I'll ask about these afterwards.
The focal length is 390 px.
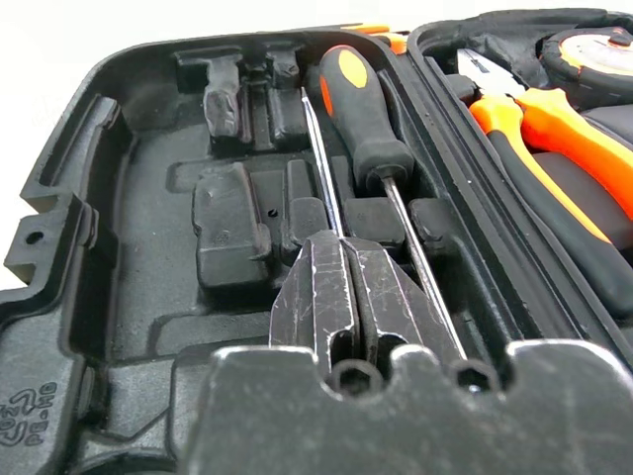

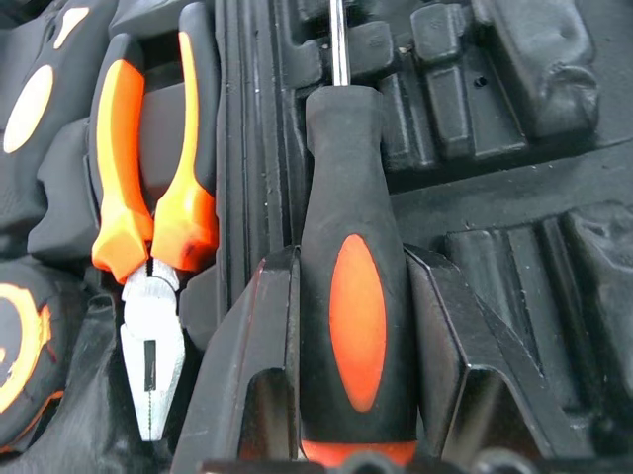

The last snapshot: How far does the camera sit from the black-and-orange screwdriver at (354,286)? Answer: 3.0 inches
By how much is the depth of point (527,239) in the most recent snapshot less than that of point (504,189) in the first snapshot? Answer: 1.2 inches
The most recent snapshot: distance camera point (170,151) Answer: 5.5 inches
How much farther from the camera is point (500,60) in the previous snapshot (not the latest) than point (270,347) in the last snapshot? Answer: 5.5 inches
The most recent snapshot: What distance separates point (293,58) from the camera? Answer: 5.1 inches
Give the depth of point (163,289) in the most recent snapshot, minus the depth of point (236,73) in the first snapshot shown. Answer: -2.6 inches
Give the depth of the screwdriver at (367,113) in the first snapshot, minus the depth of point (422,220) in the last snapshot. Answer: 1.7 inches
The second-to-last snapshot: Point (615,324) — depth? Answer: 4.1 inches
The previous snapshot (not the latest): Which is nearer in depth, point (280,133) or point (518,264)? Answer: point (518,264)
